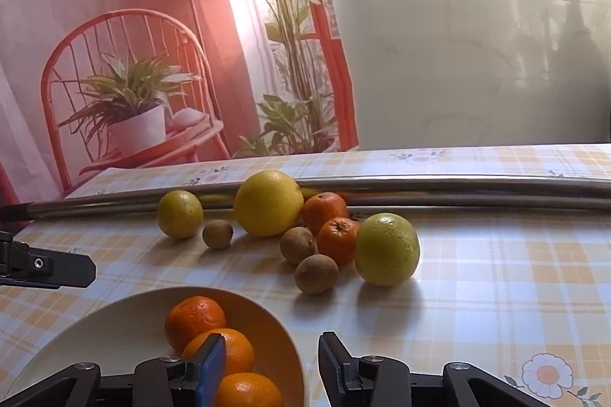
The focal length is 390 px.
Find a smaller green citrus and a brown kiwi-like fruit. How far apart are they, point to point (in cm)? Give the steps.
Smaller green citrus: at (179, 213), depth ~ 36.3 cm
Brown kiwi-like fruit: at (316, 274), depth ~ 25.9 cm
Difference in the image plane ~ 12.9 cm
Depth difference = 36.3 - 25.9 = 10.4 cm
Straight-line distance = sqrt(difference in the image plane**2 + depth difference**2) = sqrt(12.9**2 + 10.4**2) = 16.6 cm
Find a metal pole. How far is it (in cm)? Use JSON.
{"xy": [472, 187], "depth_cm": 29.5}
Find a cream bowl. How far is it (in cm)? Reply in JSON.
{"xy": [293, 359], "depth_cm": 19.1}
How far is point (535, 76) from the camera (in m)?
1.036
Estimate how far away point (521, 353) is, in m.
0.180
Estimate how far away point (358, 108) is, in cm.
134.0
